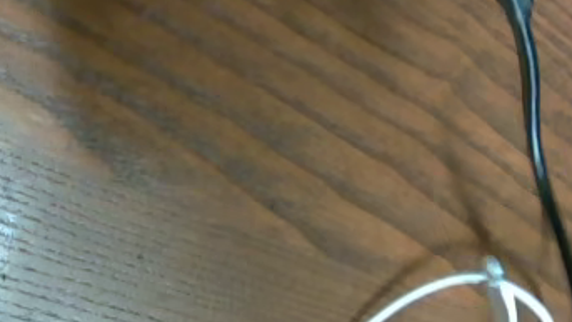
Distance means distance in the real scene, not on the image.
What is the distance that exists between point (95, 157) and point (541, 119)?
0.16 meters

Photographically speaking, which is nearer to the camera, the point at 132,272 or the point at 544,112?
the point at 132,272

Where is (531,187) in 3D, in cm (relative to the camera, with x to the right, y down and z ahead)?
(9.2, 1.0, 21.6)

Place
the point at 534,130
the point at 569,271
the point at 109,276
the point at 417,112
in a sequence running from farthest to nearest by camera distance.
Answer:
the point at 569,271
the point at 534,130
the point at 417,112
the point at 109,276

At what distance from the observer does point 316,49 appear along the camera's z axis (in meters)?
0.17

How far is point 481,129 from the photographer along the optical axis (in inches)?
7.86

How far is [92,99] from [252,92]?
0.05 m

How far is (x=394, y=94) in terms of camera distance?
183 mm

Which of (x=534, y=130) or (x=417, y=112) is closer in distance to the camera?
(x=417, y=112)

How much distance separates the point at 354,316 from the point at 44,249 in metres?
0.11

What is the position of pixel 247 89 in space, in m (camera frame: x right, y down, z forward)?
(-0.012, -0.021, 0.164)

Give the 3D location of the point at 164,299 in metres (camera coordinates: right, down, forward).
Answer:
(-0.040, 0.045, 0.172)

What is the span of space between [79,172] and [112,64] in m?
0.03

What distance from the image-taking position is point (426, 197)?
0.654 ft

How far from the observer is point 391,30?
0.18 m

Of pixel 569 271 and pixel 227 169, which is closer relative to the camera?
pixel 227 169

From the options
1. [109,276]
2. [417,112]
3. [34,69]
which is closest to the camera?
[34,69]

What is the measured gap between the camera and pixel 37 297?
0.514 feet

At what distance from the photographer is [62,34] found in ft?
0.46

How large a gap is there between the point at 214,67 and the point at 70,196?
0.06 metres

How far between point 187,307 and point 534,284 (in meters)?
0.14

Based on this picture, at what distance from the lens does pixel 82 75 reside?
0.14m

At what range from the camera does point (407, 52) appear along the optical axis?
7.11 inches
